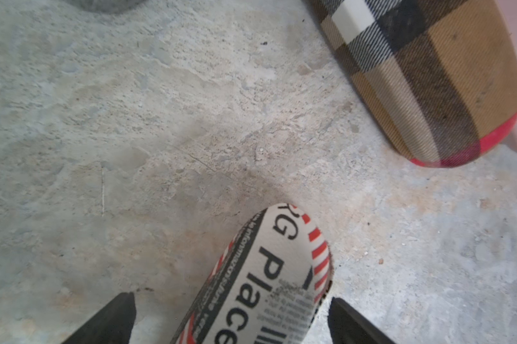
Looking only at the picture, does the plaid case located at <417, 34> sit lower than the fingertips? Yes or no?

No.

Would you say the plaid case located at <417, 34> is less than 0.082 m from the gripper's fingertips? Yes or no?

No.

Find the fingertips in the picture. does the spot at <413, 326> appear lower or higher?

Lower.

